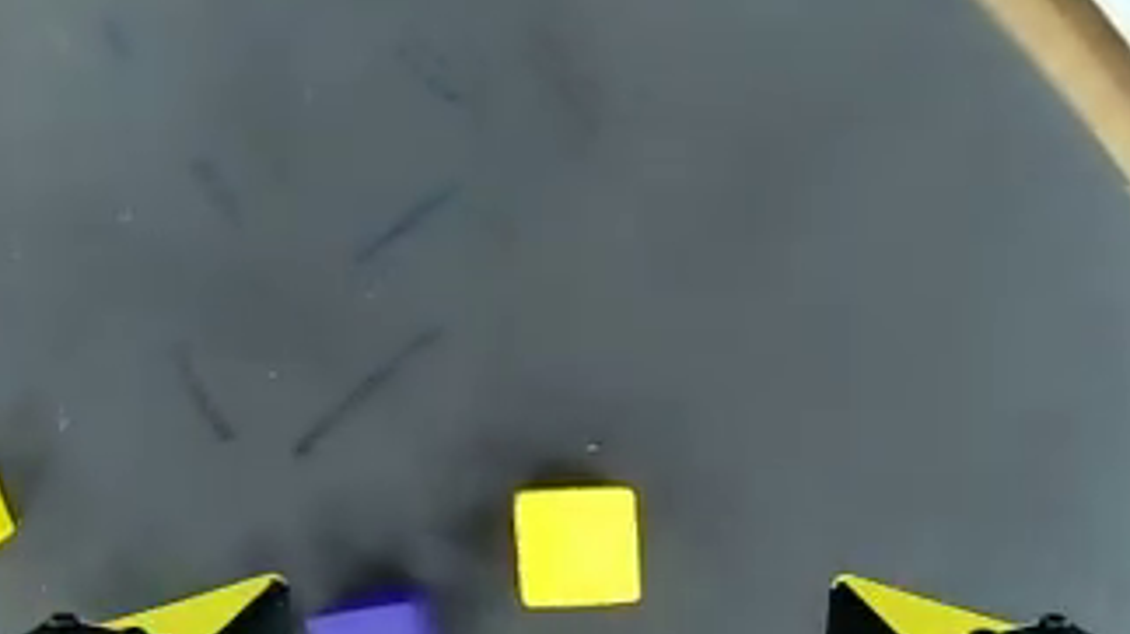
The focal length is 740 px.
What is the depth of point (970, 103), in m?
0.260
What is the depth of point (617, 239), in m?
0.235
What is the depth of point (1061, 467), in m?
0.237
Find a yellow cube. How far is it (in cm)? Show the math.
Location: (575, 530)
Edges: (516, 548), (638, 548)
Apparent span = 638 - 516 = 122 px
Physical span: about 3.2 cm
Depth = focal length * physical span / apparent span = 740 * 3.2 / 122 = 19.4 cm
